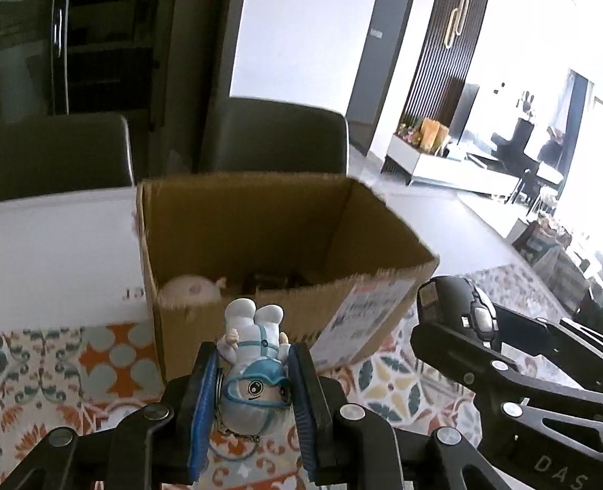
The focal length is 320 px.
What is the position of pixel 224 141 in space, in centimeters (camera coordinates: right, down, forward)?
(-17.7, -24.9, 72.6)

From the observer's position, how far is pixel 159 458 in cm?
5.7

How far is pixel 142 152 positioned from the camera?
2.08 m

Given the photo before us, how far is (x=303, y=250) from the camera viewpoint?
0.40 metres

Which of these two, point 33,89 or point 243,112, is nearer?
point 243,112

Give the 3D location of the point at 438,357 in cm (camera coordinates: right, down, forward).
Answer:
(6.2, 4.8, 12.8)

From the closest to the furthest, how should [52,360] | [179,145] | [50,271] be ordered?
[52,360] < [50,271] < [179,145]

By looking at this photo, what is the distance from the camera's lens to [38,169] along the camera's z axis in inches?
17.55

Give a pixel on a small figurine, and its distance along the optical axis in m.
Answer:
(257, 376), 0.101 m

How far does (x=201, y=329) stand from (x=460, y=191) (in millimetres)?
3395

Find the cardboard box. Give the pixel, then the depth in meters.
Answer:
(288,250), 0.388 meters

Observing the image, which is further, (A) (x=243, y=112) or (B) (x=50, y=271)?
(A) (x=243, y=112)

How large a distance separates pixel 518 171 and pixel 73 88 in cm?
486.8

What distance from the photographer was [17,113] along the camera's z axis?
919 millimetres

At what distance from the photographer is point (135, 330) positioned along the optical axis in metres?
0.30

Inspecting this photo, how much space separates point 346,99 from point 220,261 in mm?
1413

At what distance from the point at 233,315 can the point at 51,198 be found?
525 millimetres

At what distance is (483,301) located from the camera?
5.96 inches

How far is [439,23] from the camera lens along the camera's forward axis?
6.895ft
